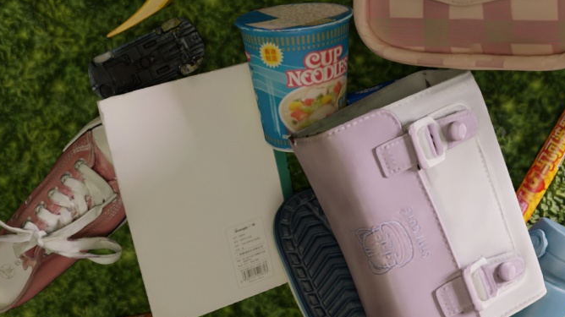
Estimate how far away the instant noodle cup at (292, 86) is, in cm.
65.2
